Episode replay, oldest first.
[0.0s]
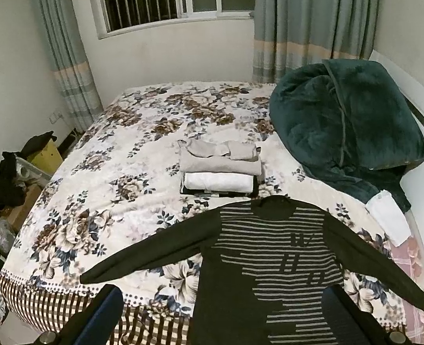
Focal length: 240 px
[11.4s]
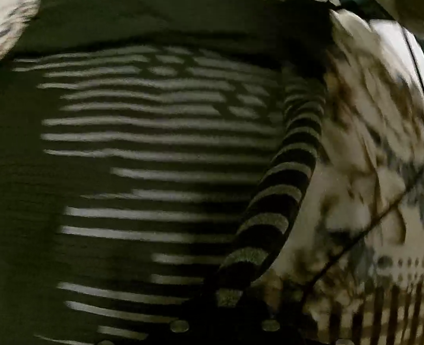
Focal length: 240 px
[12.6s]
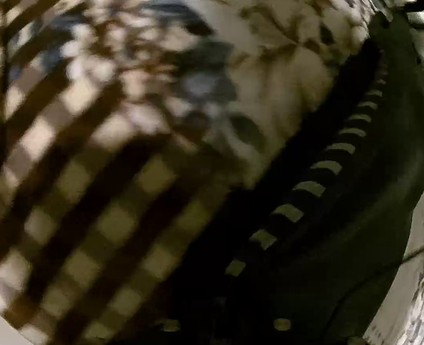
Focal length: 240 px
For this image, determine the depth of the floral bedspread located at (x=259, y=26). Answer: 14.5 centimetres.
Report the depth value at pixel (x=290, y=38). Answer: 15.8 centimetres.
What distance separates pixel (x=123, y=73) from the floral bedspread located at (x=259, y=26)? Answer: 10.0 centimetres.
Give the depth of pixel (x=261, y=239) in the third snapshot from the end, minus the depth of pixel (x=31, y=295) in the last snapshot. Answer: 66.9 centimetres.
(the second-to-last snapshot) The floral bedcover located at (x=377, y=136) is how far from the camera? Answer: 23.6 centimetres.
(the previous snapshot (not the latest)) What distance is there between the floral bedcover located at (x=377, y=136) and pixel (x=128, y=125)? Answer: 26.9 centimetres.
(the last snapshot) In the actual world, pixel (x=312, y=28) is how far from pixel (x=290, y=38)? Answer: 4.5 centimetres.
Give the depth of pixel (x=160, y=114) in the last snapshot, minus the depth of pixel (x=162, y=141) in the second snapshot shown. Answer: -8.3 centimetres.
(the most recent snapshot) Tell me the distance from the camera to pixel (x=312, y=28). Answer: 17.5 centimetres.
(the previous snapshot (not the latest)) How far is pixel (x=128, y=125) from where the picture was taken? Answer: 19.9 centimetres.
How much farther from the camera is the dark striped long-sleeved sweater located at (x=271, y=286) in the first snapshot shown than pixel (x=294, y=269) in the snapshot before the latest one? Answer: 45.5 centimetres.
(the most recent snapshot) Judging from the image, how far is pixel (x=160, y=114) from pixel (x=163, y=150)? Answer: 1.8 centimetres.
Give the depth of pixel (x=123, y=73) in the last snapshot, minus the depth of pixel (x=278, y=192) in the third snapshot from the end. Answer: -79.9 centimetres.
